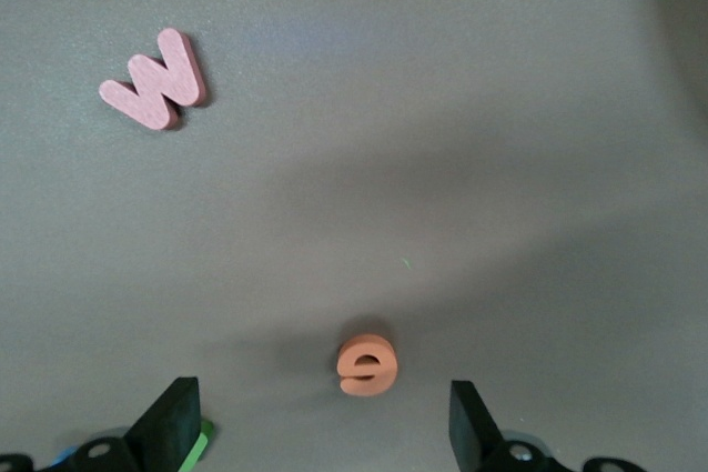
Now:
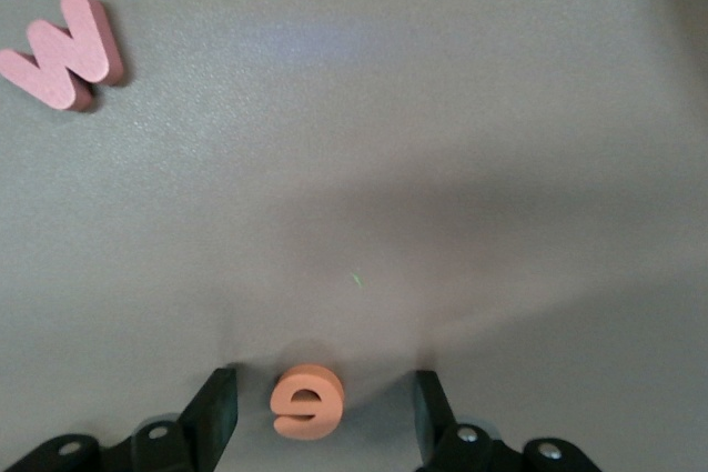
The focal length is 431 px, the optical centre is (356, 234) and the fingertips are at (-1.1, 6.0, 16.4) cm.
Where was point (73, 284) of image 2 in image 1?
[162, 277]
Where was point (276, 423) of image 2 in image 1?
[342, 384]
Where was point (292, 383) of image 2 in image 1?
[355, 351]
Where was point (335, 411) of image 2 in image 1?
[391, 370]
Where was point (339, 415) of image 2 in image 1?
[394, 373]
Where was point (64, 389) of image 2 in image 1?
[155, 367]
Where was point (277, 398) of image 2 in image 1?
[343, 363]
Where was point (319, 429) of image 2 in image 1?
[378, 386]
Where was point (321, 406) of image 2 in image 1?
[379, 367]
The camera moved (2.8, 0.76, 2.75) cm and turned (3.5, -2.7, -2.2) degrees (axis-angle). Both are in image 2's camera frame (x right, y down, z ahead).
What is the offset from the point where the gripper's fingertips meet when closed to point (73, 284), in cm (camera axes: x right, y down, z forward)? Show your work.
Match in image 1: (162, 277)
Lens distortion: small
With the camera's turn undone = (162, 277) rotated by (-3.5, 2.7, 2.2) degrees = (183, 296)
Disparity in x = 183 - 73 = 110 px
Pixels from centre = 183 - 356 = -173 px
Depth = (focal length × move right - pixels from centre × move ahead) / disparity = (431 × 2.8 - (-173) × 2.75) / 110 = (1206.8 - (-475.75)) / 110 = 1682.55 / 110 = 15.3 cm
Right of the camera = (x - centre x) × depth / focal length = (73 - 356) × 15.3 / 431 = -10.0 cm
Down from the camera = (y - centre y) × depth / focal length = (284 - 234) × 15.3 / 431 = 1.8 cm
Offset = (right, down, depth) - fingertips = (-10.0, 1.8, 15.3) - (-1.1, 6.0, 16.4) = (-8.9, -4.2, -1.1) cm
Is that point where the fingertips would close? no
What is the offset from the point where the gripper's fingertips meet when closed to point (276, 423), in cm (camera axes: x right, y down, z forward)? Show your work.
Match in image 1: (342, 384)
Lens distortion: small
With the camera's turn undone = (342, 384) rotated by (-3.5, 2.7, 2.2) degrees = (356, 414)
Disparity in x = 356 - 276 = 80 px
Pixels from centre = 356 - 356 = 0 px
Depth = (focal length × move right - pixels from centre × move ahead) / disparity = (431 × 2.8 - 0 × 2.75) / 80 = (1206.8 - 0) / 80 = 1206.8 / 80 = 15.1 cm
Right of the camera = (x - centre x) × depth / focal length = (276 - 356) × 15.1 / 431 = -2.8 cm
Down from the camera = (y - centre y) × depth / focal length = (423 - 234) × 15.1 / 431 = 6.6 cm
Offset = (right, down, depth) - fingertips = (-2.8, 6.6, 15.1) - (-1.1, 6.0, 16.4) = (-1.7, 0.6, -1.3) cm
Is that point where the fingertips would close? yes
